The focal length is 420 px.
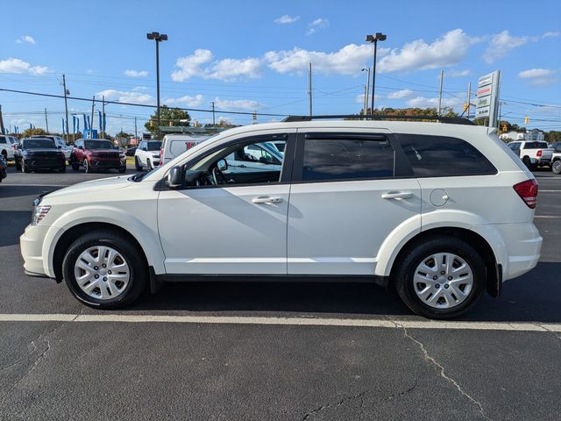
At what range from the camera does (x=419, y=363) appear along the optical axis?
3.23m

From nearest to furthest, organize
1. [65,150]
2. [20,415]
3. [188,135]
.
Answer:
[20,415] < [188,135] < [65,150]

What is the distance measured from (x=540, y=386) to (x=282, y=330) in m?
1.96

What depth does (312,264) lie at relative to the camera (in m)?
3.90

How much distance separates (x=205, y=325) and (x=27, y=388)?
1429 mm

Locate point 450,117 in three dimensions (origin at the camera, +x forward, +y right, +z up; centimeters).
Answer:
(438, 176, 96)

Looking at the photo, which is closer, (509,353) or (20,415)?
(20,415)

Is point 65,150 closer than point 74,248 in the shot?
No

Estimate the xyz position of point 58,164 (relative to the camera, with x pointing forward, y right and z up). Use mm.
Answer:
(21469, -11249, 2330)

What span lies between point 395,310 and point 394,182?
1315 millimetres

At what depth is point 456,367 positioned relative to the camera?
10.4ft

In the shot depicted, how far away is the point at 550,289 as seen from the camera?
4848 millimetres

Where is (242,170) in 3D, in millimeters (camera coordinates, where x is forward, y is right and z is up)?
(4922, -443, 463)

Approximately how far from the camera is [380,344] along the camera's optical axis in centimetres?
351

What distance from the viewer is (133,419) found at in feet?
8.33

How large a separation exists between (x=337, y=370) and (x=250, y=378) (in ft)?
2.11

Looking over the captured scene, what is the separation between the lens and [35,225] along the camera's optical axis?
13.4ft

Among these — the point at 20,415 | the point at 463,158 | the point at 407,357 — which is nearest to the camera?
the point at 20,415

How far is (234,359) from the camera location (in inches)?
128

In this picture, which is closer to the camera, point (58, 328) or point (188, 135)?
point (58, 328)

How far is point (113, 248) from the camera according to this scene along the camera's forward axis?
13.1ft

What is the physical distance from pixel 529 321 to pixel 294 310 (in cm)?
222

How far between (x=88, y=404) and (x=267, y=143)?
2598 millimetres
